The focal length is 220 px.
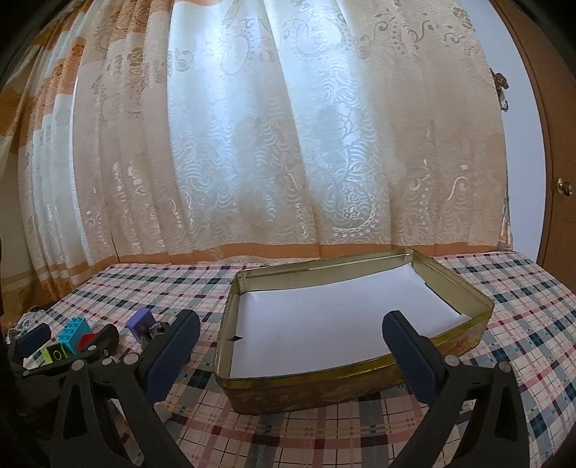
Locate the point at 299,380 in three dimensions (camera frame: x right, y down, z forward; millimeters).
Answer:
(6, 93, 136)

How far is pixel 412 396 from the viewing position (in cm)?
14.3

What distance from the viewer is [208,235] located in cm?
46.4

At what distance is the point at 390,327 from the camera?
0.305ft

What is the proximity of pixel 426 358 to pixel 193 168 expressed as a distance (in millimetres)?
466

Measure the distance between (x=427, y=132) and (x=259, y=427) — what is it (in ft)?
1.60

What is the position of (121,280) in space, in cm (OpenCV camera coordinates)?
(-41.1, 7.9, 42.1)

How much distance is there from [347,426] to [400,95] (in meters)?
0.48

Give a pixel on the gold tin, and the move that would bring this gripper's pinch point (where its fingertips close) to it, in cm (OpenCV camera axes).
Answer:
(360, 378), offset (5.2, 6.3, 1.3)

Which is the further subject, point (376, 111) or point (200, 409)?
point (376, 111)

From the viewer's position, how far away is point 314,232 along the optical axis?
432 mm

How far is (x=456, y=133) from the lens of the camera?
0.949 feet

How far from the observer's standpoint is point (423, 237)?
0.40m

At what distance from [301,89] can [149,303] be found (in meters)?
0.47

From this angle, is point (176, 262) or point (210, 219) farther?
point (176, 262)

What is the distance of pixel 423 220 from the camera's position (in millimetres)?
382

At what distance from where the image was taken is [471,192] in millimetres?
329

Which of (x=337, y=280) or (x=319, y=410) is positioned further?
(x=337, y=280)
